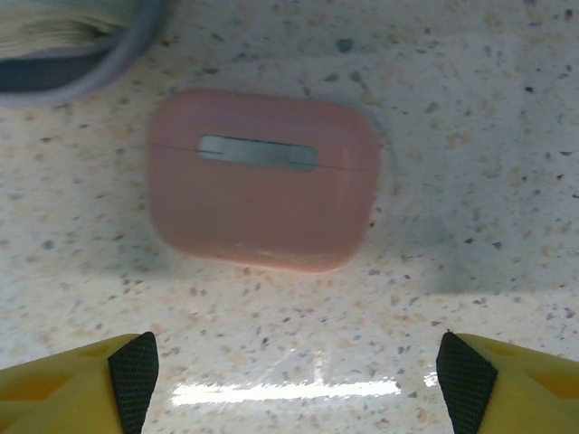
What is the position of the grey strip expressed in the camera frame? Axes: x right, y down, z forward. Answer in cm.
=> (-0.9, -1.9, 9.9)
